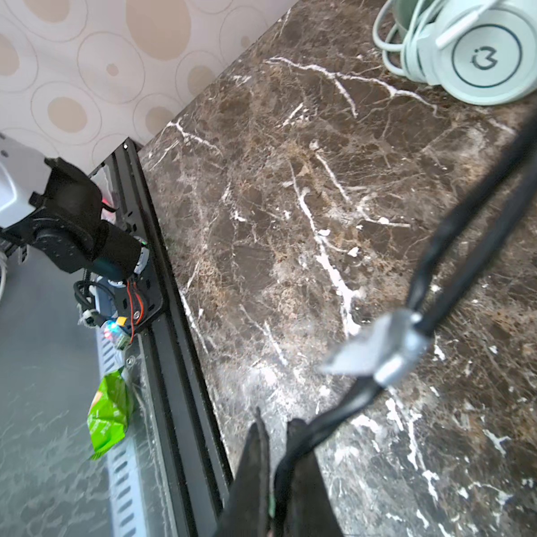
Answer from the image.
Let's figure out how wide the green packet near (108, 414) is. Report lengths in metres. 0.038 metres.
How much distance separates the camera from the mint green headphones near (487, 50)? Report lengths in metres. 0.238 metres.
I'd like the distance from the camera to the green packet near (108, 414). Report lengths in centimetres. 29.7 centimetres.
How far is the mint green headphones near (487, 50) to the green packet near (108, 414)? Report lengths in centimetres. 45.0 centimetres.
